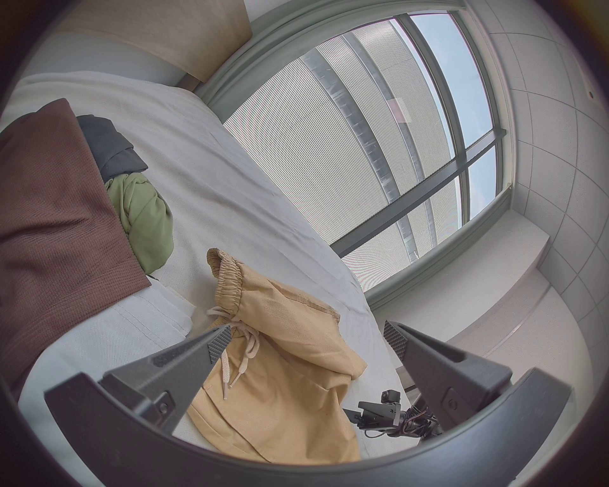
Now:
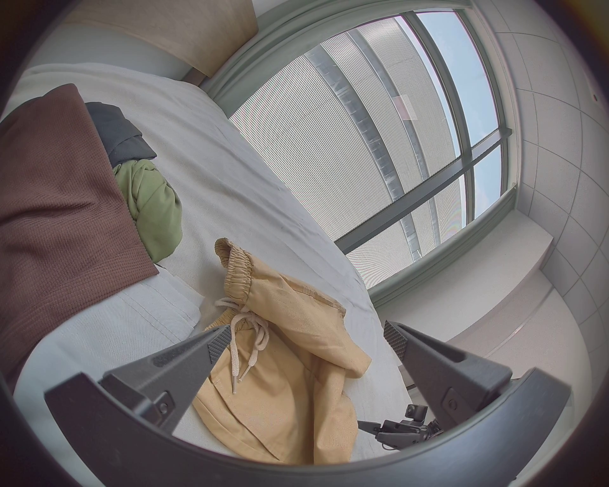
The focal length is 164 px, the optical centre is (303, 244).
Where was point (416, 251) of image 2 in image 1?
[413, 253]
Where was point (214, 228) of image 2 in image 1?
[206, 238]
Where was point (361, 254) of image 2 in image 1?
[359, 256]
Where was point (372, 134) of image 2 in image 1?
[367, 137]
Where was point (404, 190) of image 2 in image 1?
[400, 192]
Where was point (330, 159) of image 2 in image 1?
[325, 163]
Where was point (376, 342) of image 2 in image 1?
[372, 345]
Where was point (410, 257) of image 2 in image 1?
[407, 259]
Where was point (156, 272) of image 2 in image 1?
[148, 284]
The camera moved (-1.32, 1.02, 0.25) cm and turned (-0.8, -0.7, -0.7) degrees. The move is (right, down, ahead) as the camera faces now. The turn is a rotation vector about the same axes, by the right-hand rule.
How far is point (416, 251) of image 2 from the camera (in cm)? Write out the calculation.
Match in image 1: (413, 253)
Lens distortion: too large to triangulate
Depth by eye ≈ 160.5 cm
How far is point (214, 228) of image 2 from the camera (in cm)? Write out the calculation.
Match in image 1: (206, 238)
Lens distortion: too large to triangulate
Depth by eye ≈ 25.8 cm
